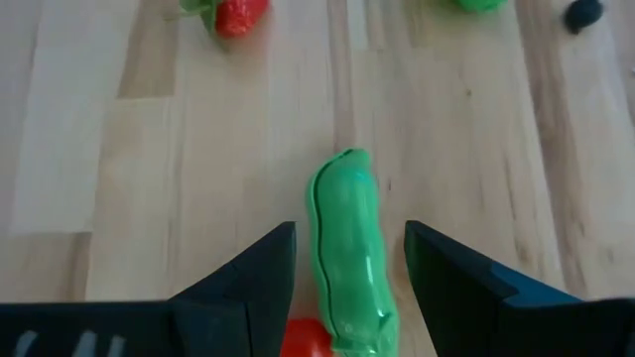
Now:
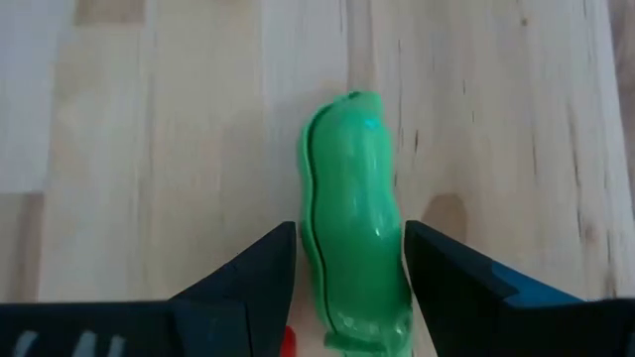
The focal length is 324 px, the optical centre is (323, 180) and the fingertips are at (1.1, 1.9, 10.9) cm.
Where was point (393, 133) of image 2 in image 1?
[376, 181]
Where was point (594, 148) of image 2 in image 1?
[525, 188]
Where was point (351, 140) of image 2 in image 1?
[346, 188]
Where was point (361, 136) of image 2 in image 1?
[354, 185]
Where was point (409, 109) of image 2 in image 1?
[383, 161]
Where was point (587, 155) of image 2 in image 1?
[520, 193]
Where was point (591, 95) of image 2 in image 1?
[521, 147]
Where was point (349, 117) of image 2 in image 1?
[344, 170]
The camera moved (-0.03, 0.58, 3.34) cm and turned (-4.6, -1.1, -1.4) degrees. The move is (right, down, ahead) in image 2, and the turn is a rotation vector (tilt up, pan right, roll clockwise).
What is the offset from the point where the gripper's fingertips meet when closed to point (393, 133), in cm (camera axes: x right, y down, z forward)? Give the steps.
Match in image 1: (376, 181)
Lens distortion: small
Corrected for the turn = (376, 181) rotated by (4.6, 1.1, 1.4) degrees = (383, 156)
Parallax in y = 156 - 133 = 23 px
Pixels from centre = 156 - 180 = -24 px
Depth = (focal length * move down - pixels from centre * move ahead) / parallax = (324 * 0.58 - (-24) * 3.34) / 23 = (187.92 - (-80.16)) / 23 = 268.08 / 23 = 11.7 cm
Right of the camera = (x - centre x) * depth / focal length = (393 - 323) * 11.7 / 324 = 2.5 cm
Down from the camera = (y - centre y) * depth / focal length = (133 - 180) * 11.7 / 324 = -1.7 cm
Offset = (right, down, depth) - fingertips = (2.5, -1.7, 11.7) - (1.1, 1.9, 10.9) = (1.4, -3.6, 0.8) cm
Between the fingers? no
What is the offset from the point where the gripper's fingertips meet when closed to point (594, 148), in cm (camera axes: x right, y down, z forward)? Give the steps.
Match in image 1: (525, 188)
Lens distortion: small
Corrected for the turn = (525, 188) rotated by (4.6, 1.1, 1.4) degrees = (534, 167)
Parallax in x = 534 - 594 = -60 px
Pixels from centre = 534 - 323 = 211 px
Depth = (focal length * move right - pixels from centre * move ahead) / parallax = (324 * (-0.03) - 211 * 3.34) / (-60) = (-9.72 - 704.74) / (-60) = -714.46 / (-60) = 11.9 cm
Right of the camera = (x - centre x) * depth / focal length = (594 - 323) * 11.9 / 324 = 10.0 cm
Down from the camera = (y - centre y) * depth / focal length = (148 - 180) * 11.9 / 324 = -1.2 cm
Offset = (right, down, depth) - fingertips = (10.0, -1.2, 11.9) - (1.1, 1.9, 10.9) = (8.9, -3.1, 1.0) cm
Between the fingers? no
